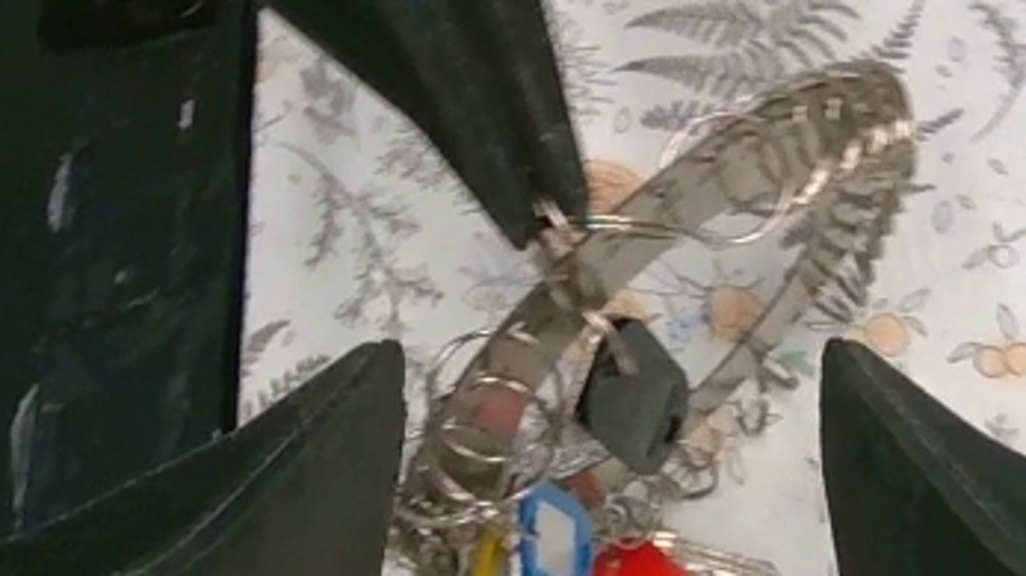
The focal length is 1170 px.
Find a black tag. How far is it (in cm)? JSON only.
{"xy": [634, 409], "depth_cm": 20.4}
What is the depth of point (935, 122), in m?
0.36
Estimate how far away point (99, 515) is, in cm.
8.9
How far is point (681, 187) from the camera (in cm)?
19.1
